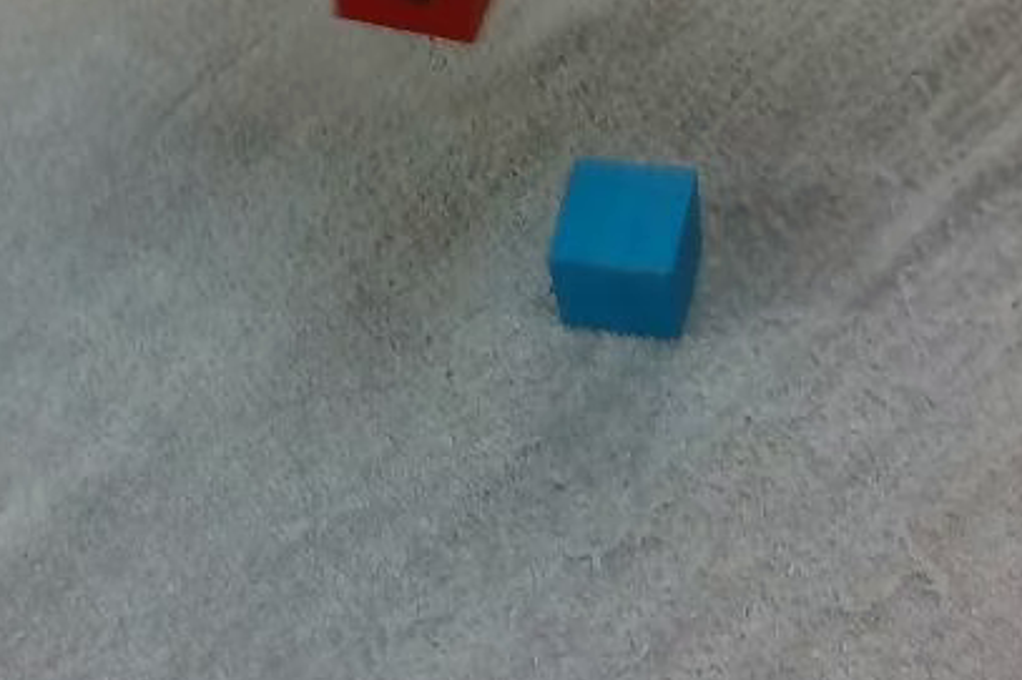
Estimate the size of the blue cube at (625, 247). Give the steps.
True span ≈ 5.5 cm
Opposite edges: (617, 332), (634, 163)
Apparent span = √((634 - 617)² + (332 - 163)²) = 170 px
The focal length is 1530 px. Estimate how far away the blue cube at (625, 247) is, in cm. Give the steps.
Depth = focal length · true span / apparent span = 1530 · 5.5 / 170 = 49.5 cm
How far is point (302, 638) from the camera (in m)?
0.465
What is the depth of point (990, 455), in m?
0.456
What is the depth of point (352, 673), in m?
0.457
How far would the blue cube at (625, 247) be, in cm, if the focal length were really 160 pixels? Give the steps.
Depth = focal length · true span / apparent span = 160 · 5.5 / 170 = 5.2 cm
